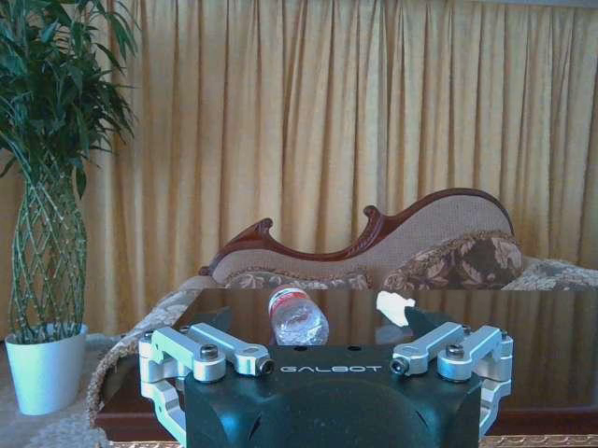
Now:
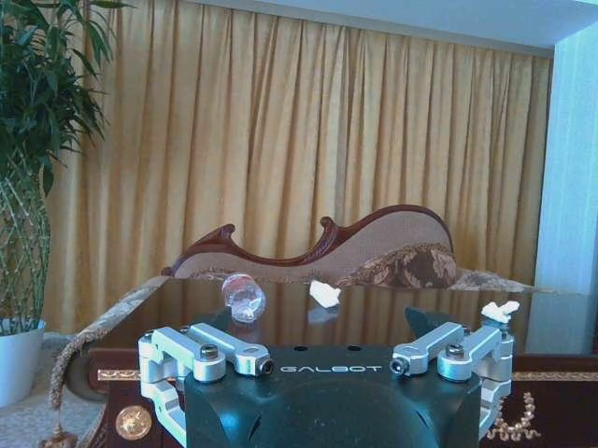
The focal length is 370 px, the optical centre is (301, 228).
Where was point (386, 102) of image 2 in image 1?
[429, 76]
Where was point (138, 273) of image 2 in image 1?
[176, 274]
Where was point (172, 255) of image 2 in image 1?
[209, 253]
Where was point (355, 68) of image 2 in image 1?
[393, 41]
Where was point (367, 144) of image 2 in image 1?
[410, 124]
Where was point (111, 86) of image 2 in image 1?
[138, 80]
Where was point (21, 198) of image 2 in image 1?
[55, 202]
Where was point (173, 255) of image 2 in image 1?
[210, 253]
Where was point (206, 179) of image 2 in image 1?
[240, 172]
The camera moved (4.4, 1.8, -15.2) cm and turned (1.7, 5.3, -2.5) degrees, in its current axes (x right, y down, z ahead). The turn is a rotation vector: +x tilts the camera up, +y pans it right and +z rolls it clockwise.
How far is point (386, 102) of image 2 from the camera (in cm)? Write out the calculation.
In image 1: (429, 76)
Lens distortion: small
With the camera's turn undone = (429, 76) rotated by (-1.7, -5.3, 2.5) degrees = (397, 97)
Shift in x = 397 - 386 = 11 px
Pixels from centre = 397 - 301 = 96 px
Depth = (focal length * move right - pixels from centre * move ahead) / shift = (370 * 4.4 - 96 * (-15.2)) / 11 = (1628 - (-1459.2)) / 11 = 3087.2 / 11 = 280.7 cm
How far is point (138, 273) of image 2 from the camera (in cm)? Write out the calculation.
In image 1: (176, 274)
Lens distortion: small
With the camera's turn undone = (176, 274) rotated by (-1.7, -5.3, 2.5) degrees = (134, 281)
Shift in y = 281 - 273 = 8 px, too small to triangulate
Estimated depth: about 252.5 cm
